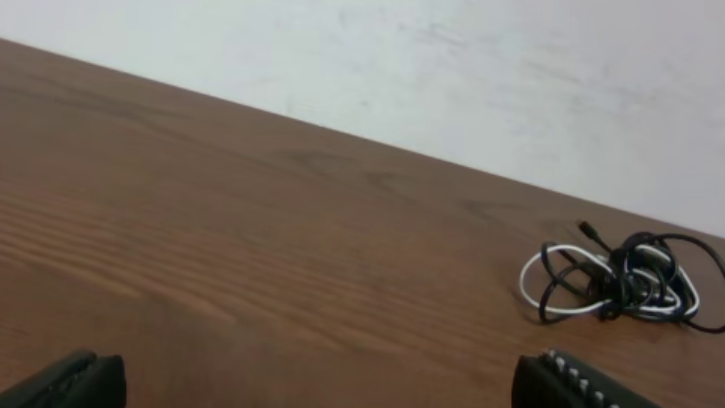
In the depth comparison of point (48, 223) and the pale wall located at (439, 24), the closer one is point (48, 223).
Point (673, 347) appears at a camera distance of 440mm.
Depth-wise, point (462, 154) exceeds point (342, 280) by 255mm.
The distance from the camera to point (397, 304) is 378mm.
